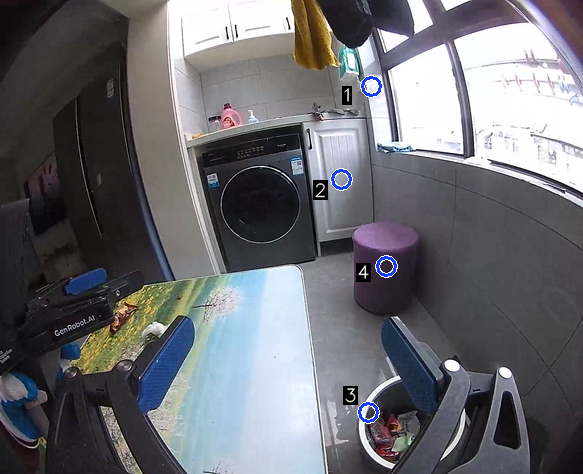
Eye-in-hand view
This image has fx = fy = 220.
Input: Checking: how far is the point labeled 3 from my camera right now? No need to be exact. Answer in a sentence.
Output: The camera is 38 centimetres from the point labeled 3.
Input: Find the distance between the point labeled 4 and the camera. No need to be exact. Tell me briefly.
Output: 84 centimetres, roughly.
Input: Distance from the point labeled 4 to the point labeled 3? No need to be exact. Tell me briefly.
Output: ~59 centimetres
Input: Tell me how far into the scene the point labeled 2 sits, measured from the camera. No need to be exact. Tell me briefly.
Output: Depth: 132 centimetres.
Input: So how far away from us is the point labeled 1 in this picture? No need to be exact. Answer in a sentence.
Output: The point labeled 1 sits about 98 centimetres away.
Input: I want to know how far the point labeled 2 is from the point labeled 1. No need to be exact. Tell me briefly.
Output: ~64 centimetres
